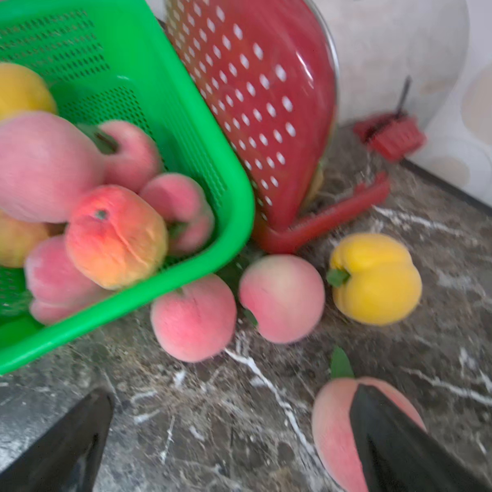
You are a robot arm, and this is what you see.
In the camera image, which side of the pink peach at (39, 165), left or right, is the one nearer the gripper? Right.
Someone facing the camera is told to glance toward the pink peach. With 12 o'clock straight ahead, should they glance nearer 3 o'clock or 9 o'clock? 3 o'clock.
